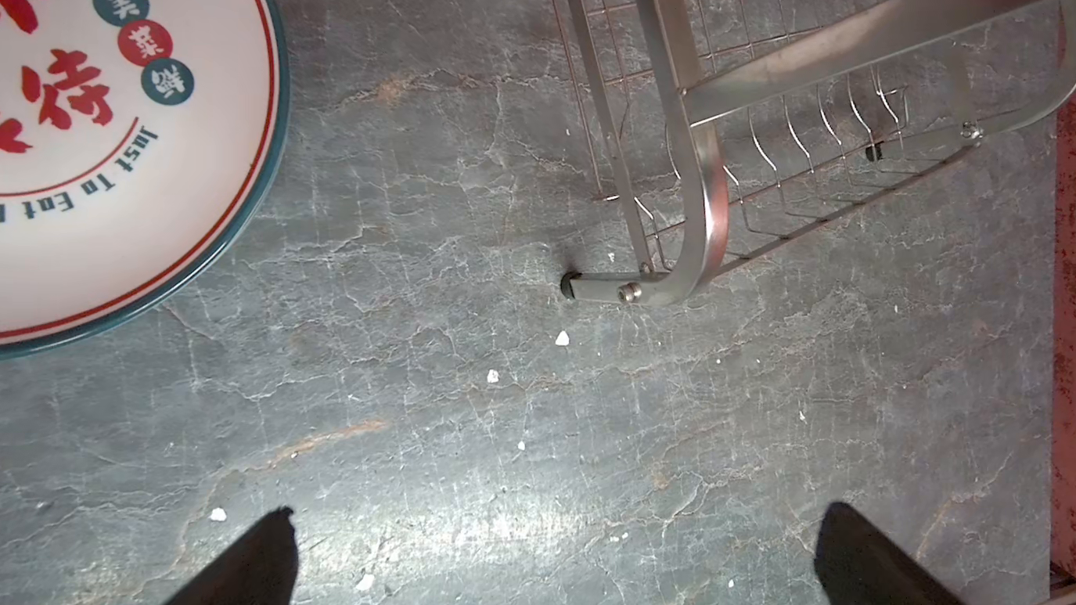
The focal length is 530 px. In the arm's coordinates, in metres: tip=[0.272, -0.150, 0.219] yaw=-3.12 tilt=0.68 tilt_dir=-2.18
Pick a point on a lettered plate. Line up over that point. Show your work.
Lettered plate: pixel (49, 64)
Going straight down, the gripper lands at: (390, 361)
Gap right in the image ≈ -0.134 m
Gap up in the image ≈ 0.121 m
Image right, in the arm's axes = (cos(yaw), sin(yaw)) = (cos(-3.12), sin(-3.12)) = (-1.000, -0.022)
Image up, in the arm's axes = (-sin(yaw), cos(yaw)) = (0.022, -1.000)
Move = gap right × image right + gap up × image up = -0.134 × (-1.000, -0.022) + 0.121 × (0.022, -1.000) = (0.137, -0.118) m
Target = tip + move = (0.272, -0.150) + (0.137, -0.118) = (0.409, -0.268) m
Length of the move = √(0.137² + (-0.118)²) = 0.181 m
Lined up before moving (within 0.02 m)? 0.181 ≥ 0.02, so no
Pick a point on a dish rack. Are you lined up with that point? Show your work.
Dish rack: pixel (753, 15)
Going straight down, the gripper lands at: (390, 361)
Gap right in the image ≈ 0.265 m
Gap up in the image ≈ 0.228 m
Image right, in the arm's axes = (cos(yaw), sin(yaw)) = (cos(-3.12), sin(-3.12)) = (-1.000, -0.022)
Image up, in the arm's axes = (-sin(yaw), cos(yaw)) = (0.022, -1.000)
Move = gap right × image right + gap up × image up = 0.265 × (-1.000, -0.022) + 0.228 × (0.022, -1.000) = (-0.260, -0.234) m
Target = tip + move = (0.272, -0.150) + (-0.260, -0.234) = (0.012, -0.384) m
Length of the move = √((-0.260)² + (-0.234)²) = 0.350 m
Lined up (within 0.02 m)? 0.350 ≥ 0.02, so no
